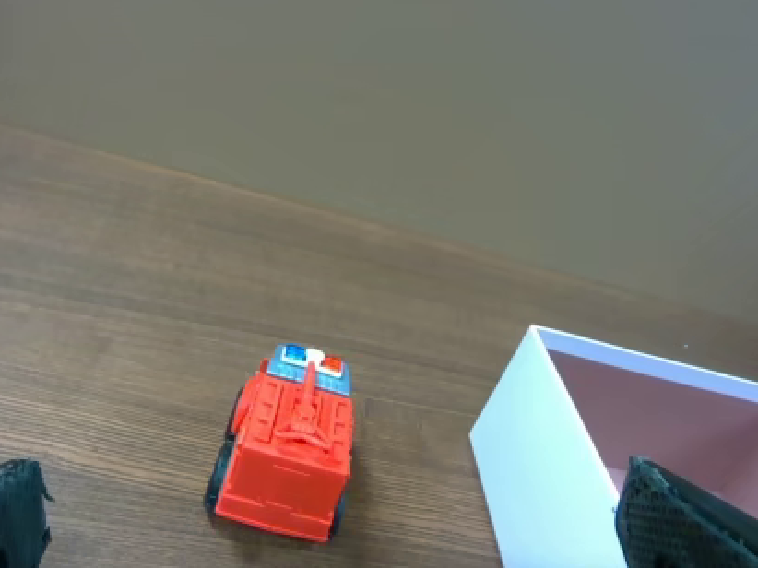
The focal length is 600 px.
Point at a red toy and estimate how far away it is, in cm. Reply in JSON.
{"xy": [283, 463], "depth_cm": 24.6}
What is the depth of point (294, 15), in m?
0.537
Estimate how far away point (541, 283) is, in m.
0.626
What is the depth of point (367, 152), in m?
0.600
